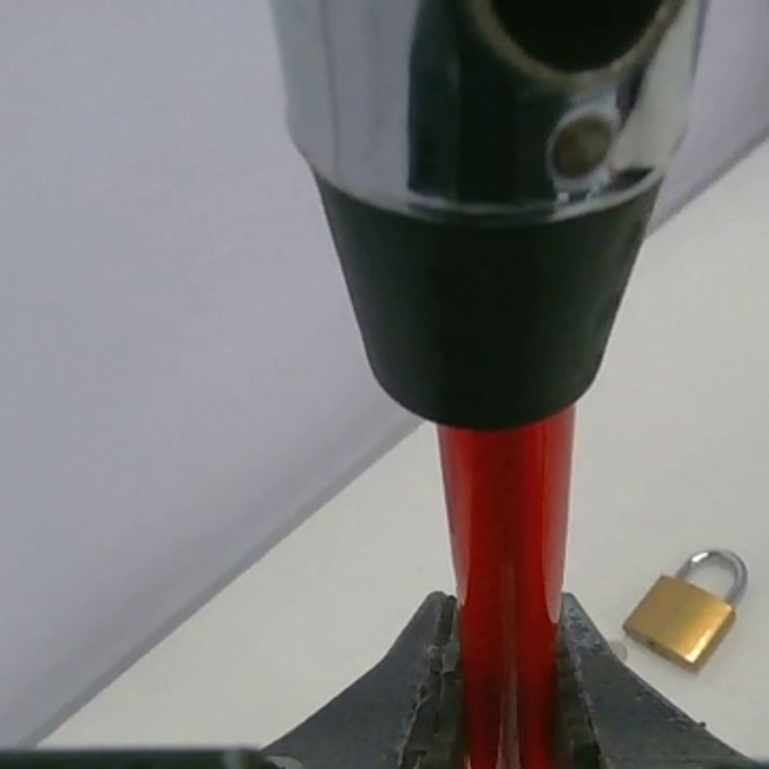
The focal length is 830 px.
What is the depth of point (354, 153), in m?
0.064
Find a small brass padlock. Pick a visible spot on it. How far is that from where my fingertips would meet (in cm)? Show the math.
Where the fingertips would meet: pixel (511, 611), depth ≈ 14.9 cm
Small brass padlock: pixel (683, 619), depth ≈ 44.5 cm
Forward = object depth − fingertip depth = 44.5 − 14.9 = 29.6 cm
Right of the fingertips ≈ 9.2 cm
Down from the fingertips ≈ 4.0 cm
Total distance = √(forward² + right² + down²) = √(29.6² + 9.2² + 4.0²) = 31.3 cm
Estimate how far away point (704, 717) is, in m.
0.422
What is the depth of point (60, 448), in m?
0.529
